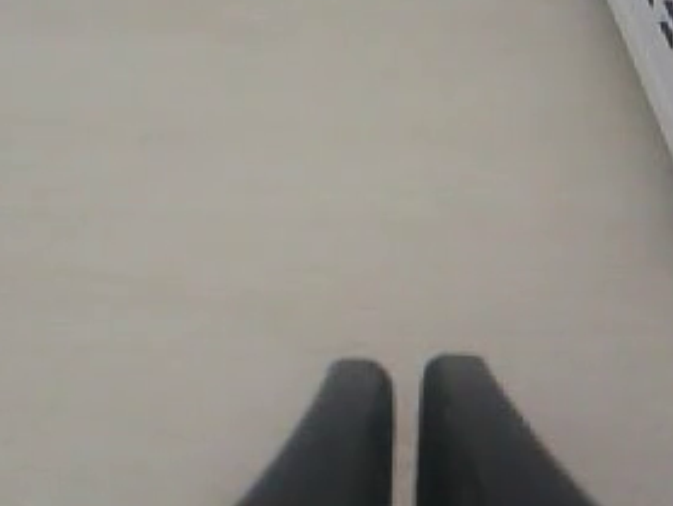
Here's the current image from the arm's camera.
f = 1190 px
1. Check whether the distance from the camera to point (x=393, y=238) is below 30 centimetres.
no
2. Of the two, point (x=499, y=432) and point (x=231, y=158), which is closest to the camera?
point (x=499, y=432)
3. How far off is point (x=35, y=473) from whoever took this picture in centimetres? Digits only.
35.7
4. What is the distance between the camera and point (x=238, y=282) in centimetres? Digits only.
42.3
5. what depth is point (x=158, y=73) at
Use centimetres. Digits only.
54.4
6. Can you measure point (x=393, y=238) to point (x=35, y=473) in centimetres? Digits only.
15.3
